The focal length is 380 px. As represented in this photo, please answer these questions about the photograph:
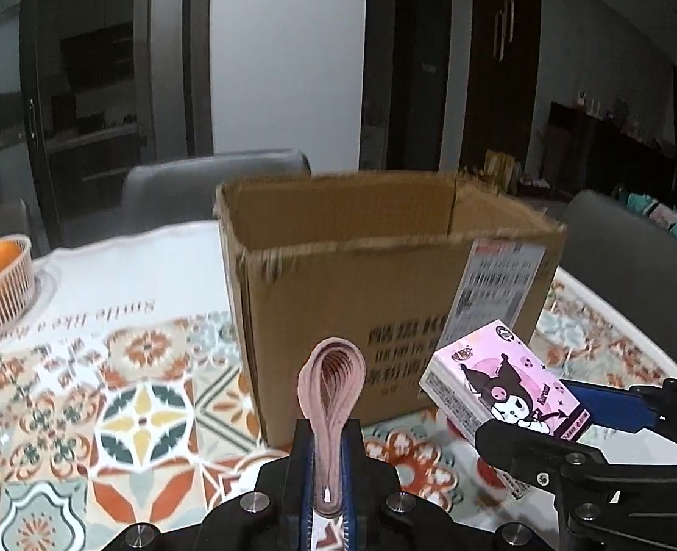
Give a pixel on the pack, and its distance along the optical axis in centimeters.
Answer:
(508, 390), 14.0 centimeters

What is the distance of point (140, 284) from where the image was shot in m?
0.439

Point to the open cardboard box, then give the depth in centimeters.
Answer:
(380, 299), 20.2 centimeters

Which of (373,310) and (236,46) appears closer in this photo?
(373,310)

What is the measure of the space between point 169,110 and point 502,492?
1567 millimetres

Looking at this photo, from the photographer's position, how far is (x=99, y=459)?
0.213 meters

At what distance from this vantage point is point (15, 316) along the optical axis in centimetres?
36.1

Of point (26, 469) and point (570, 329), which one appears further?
point (570, 329)

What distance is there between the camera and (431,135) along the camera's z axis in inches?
112.01

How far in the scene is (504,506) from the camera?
20.0cm

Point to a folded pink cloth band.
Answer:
(333, 396)

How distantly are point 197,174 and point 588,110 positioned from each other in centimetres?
333.0

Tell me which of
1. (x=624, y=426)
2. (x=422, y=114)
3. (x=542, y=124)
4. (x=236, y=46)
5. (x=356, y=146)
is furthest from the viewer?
(x=422, y=114)

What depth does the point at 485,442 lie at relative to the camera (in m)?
0.124

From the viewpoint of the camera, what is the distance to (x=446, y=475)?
225 mm

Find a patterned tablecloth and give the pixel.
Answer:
[27, 439]

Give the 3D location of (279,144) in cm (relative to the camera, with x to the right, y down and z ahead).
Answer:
(-22.1, -50.8, 137.6)

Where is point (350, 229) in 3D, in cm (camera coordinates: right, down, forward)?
(1.1, -4.2, 33.9)

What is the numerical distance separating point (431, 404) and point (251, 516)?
234mm

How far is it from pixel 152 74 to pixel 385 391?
156.5 centimetres

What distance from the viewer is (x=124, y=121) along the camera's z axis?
2708mm
